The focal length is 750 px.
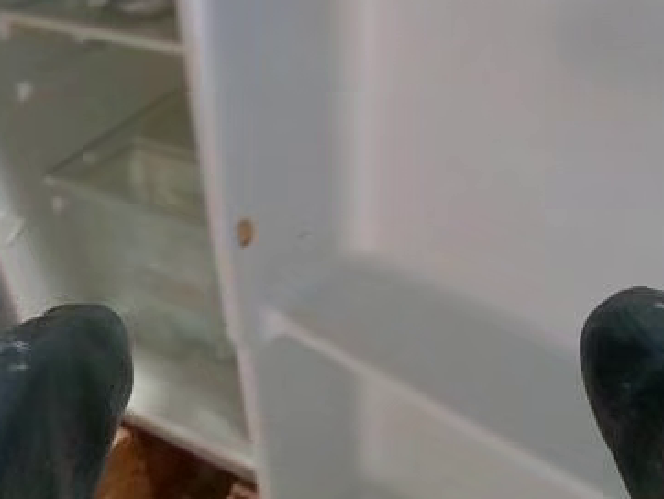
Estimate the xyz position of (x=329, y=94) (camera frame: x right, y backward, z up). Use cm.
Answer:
(-0.2, -34.3, 7.0)

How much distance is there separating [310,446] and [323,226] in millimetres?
174

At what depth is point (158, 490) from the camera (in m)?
0.96

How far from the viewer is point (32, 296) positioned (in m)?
0.85

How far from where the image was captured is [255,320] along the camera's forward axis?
40.4cm

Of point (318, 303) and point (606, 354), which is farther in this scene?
point (318, 303)

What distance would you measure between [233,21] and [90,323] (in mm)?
239

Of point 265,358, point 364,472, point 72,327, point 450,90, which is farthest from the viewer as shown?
point 364,472

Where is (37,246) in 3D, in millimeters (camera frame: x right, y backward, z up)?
(-331, -829, 2)

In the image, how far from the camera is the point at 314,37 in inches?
12.67

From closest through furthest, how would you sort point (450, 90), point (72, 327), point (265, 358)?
point (72, 327)
point (450, 90)
point (265, 358)

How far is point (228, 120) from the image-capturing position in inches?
13.14

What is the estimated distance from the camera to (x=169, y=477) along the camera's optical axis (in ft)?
3.20

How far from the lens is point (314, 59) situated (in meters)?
0.33

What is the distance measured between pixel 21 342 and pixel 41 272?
2.709ft

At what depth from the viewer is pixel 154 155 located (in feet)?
2.98

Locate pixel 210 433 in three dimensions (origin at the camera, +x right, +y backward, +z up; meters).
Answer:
(-0.136, -0.814, -0.206)

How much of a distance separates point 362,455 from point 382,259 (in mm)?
201

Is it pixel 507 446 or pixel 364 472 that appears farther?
pixel 364 472

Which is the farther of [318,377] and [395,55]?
[318,377]

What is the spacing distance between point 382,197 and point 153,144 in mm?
600

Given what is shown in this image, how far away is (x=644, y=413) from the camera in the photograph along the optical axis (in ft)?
0.28

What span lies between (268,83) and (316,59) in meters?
0.02
